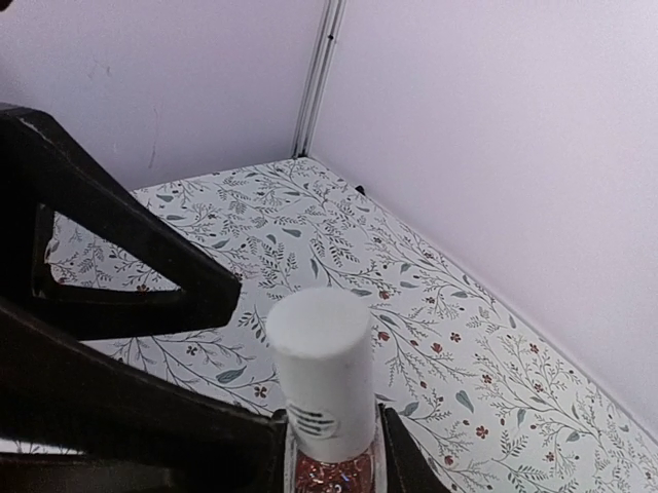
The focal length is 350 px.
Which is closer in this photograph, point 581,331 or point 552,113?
point 552,113

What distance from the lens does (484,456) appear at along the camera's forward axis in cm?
31.2

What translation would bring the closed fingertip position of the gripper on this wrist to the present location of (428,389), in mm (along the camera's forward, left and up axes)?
(280, -113, -117)

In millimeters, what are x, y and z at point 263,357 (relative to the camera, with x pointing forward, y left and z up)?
(362, 72, -123)

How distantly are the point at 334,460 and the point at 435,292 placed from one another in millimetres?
476

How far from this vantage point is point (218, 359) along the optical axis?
0.345m

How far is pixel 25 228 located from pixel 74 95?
540 millimetres

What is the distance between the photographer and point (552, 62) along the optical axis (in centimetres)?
38.9

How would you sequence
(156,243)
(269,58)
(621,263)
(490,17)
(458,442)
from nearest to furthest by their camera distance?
(156,243), (458,442), (621,263), (490,17), (269,58)

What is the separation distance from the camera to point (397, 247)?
58.5 cm

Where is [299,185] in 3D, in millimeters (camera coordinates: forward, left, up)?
(669, 58, 114)

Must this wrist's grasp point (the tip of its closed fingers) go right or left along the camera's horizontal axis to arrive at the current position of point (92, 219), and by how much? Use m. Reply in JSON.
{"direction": "left", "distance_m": 0.057}

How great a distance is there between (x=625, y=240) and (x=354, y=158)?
0.540 m

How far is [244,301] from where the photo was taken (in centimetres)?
41.7

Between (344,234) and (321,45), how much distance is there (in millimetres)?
425

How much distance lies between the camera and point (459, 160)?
554 mm

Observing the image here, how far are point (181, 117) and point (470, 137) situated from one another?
51.4 centimetres

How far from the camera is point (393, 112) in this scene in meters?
0.624

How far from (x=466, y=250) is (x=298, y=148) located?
0.466 m

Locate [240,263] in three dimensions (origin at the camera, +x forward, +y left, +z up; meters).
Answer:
(0.466, 0.122, -0.026)

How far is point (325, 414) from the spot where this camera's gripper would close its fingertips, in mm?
42

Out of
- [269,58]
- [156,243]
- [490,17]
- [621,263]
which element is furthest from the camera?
[269,58]

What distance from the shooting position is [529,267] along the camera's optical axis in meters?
0.504

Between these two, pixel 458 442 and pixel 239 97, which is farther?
pixel 239 97

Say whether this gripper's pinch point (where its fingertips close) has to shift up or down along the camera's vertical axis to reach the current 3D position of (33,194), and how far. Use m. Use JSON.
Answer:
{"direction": "up", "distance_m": 0.064}

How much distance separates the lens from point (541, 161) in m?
0.450
